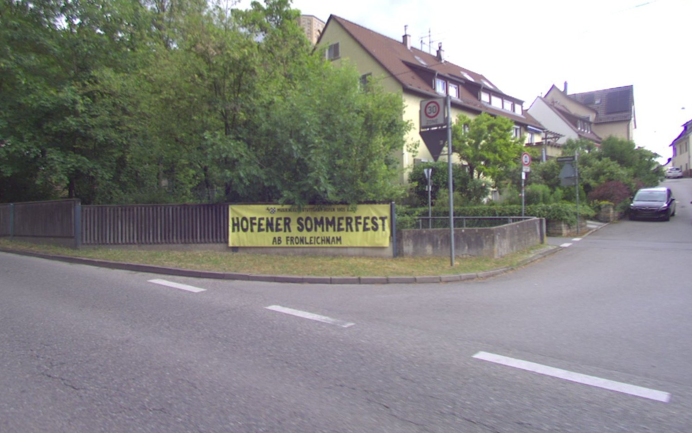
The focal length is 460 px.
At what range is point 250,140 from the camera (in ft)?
38.7

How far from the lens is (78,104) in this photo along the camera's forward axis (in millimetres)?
14208

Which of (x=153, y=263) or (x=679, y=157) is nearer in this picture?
(x=153, y=263)

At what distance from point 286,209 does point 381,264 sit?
297 centimetres

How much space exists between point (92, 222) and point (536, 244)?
13.4 metres

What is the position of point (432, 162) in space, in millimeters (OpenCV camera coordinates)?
(5432, -3321, 29244)

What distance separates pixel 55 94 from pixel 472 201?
1942cm

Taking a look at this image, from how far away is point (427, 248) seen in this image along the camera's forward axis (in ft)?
37.7

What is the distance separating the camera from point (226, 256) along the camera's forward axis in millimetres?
10250

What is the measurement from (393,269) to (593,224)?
776 inches

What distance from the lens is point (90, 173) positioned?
676 inches

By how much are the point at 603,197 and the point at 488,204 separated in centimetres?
691

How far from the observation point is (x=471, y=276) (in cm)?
891

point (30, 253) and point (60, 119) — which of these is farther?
point (60, 119)

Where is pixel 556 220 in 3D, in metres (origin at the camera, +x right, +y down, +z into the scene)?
(8.80, 0.13, 19.84)

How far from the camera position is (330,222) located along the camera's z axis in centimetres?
1122

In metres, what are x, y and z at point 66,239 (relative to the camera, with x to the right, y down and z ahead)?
(-7.23, 0.57, 11.48)

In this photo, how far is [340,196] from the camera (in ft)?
37.4

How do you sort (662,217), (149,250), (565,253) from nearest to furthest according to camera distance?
1. (149,250)
2. (565,253)
3. (662,217)

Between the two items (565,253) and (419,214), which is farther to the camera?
(565,253)

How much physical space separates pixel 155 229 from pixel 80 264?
6.32ft

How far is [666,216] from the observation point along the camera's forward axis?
25150mm

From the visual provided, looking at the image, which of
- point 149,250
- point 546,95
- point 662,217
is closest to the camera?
point 149,250
